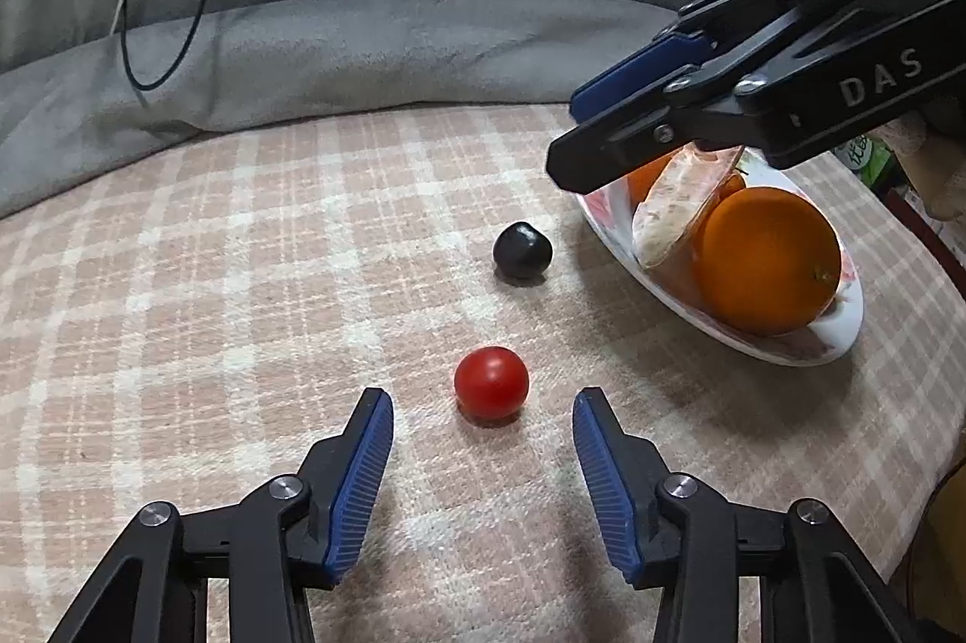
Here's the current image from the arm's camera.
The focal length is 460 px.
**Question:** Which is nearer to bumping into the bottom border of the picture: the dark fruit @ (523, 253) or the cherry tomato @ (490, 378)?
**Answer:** the cherry tomato

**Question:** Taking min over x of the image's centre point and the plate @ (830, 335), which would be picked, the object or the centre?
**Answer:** the centre

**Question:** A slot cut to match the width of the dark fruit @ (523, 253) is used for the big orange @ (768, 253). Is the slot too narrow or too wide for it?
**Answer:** too narrow

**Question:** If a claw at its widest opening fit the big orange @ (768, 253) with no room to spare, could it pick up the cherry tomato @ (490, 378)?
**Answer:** yes

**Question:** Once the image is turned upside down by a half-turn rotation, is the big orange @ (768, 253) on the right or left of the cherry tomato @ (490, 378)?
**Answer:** left

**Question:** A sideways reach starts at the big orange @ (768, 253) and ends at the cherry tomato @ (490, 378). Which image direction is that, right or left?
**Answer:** left

